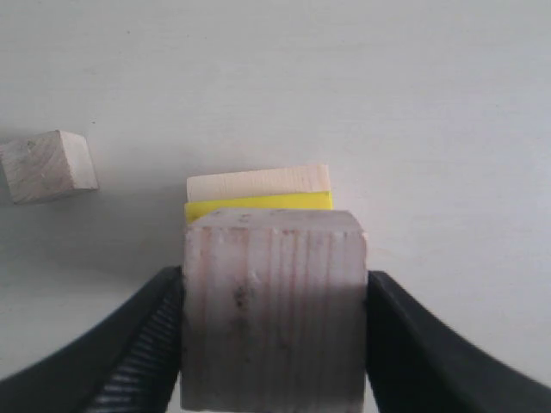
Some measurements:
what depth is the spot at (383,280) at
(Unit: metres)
About 0.108 metres

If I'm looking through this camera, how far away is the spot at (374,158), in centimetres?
About 31.1 centimetres

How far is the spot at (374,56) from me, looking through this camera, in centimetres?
About 31.1 centimetres

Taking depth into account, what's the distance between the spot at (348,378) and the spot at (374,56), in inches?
About 10.1 inches

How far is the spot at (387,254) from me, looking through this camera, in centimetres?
About 31.2 centimetres

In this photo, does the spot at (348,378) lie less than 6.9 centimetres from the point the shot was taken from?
No

